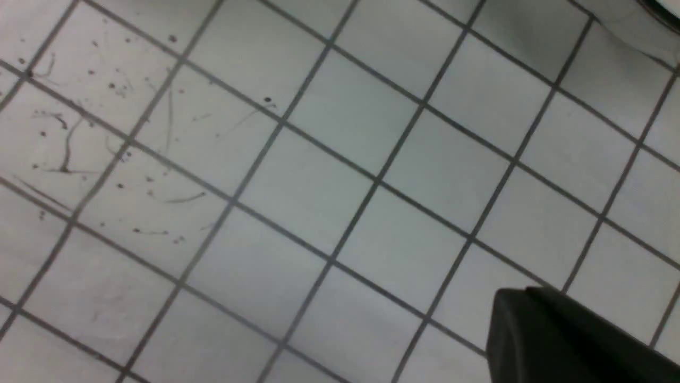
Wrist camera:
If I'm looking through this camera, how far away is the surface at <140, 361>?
19.6 centimetres
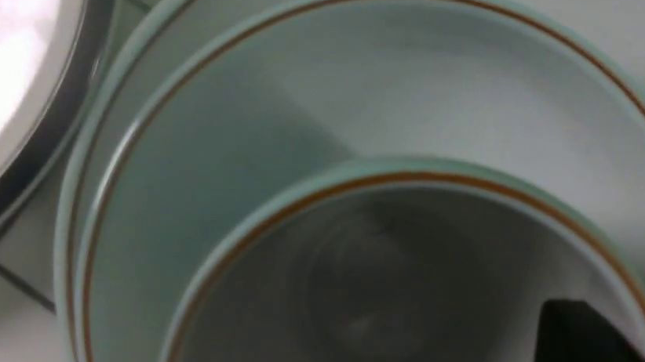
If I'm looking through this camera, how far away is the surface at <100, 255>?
19.7 centimetres
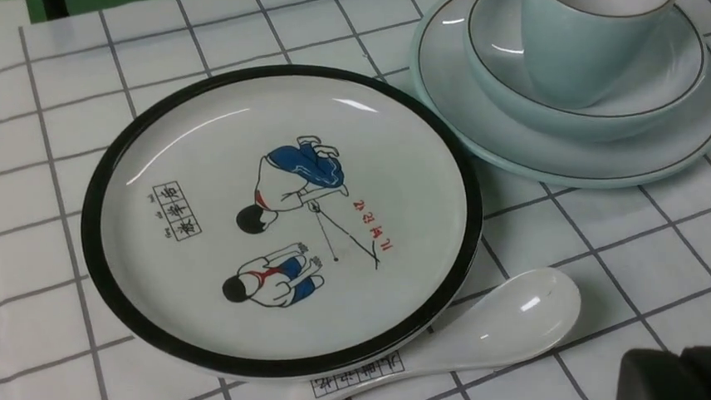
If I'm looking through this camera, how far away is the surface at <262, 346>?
33.2 centimetres
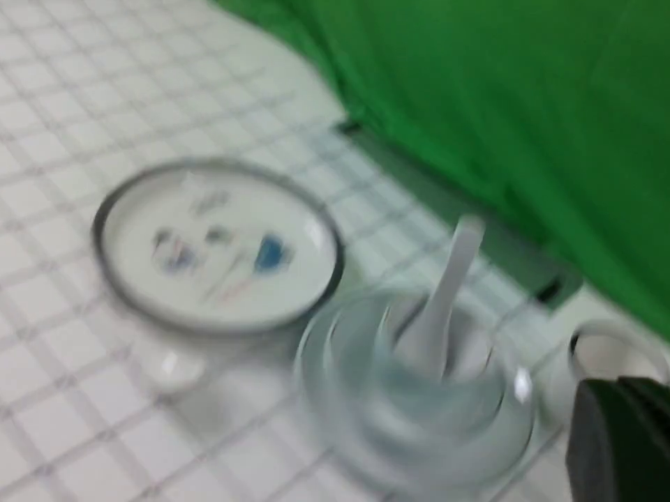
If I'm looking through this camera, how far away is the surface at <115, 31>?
73.3 centimetres
